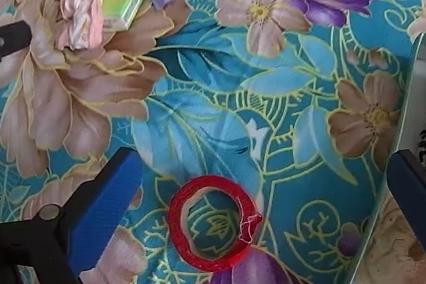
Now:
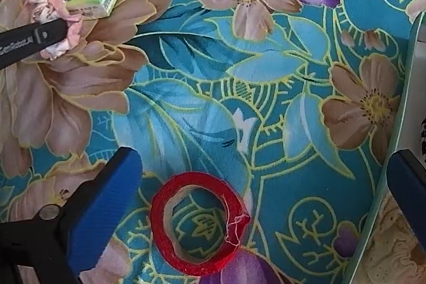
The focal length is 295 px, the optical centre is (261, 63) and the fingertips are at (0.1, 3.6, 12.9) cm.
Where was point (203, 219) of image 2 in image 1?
[217, 219]
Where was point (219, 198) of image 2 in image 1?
[234, 200]
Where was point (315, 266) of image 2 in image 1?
[320, 264]
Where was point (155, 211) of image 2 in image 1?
[173, 211]
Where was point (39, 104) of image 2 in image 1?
[58, 109]
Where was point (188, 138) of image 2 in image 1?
[205, 145]
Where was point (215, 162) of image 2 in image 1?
[230, 167]
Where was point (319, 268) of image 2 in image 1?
[324, 266]
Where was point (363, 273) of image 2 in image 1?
[364, 269]
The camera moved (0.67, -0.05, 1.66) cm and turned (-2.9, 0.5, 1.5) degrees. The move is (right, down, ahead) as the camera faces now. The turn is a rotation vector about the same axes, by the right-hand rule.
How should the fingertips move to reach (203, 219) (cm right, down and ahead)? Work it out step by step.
Same point in image 1: (217, 219)
Lens distortion: noticeable, but triangulation still works here
Without the rotation = (217, 219) rotated by (2.9, -0.5, -1.5) degrees = (219, 202)
Shift in y = 202 − 219 = -17 px
Pixels from centre = 202 − 63 = 139 px
Depth = (focal length × move down − pixels from centre × move ahead) ÷ shift = (295 × (-0.05) − 139 × 1.66) ÷ (-17) = (-14.75 − 230.74) ÷ (-17) = -245.49 ÷ (-17) = 14.4 cm
Right of the camera ≈ -3.2 cm
Down from the camera ≈ 8.5 cm
Offset = (right, down, depth) − fingertips = (-3.2, 8.5, 14.4) − (0.1, 3.6, 12.9) = (-3.3, 4.9, 1.5) cm
Between the fingers? no
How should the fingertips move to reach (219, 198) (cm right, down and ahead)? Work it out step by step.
Same point in image 1: (234, 200)
Lens distortion: too large to triangulate
Estimated depth ≈ 13.7 cm
Right of the camera ≈ -2.1 cm
Down from the camera ≈ 6.8 cm
Offset = (right, down, depth) − fingertips = (-2.1, 6.8, 13.7) − (0.1, 3.6, 12.9) = (-2.2, 3.2, 0.8) cm
Between the fingers? no
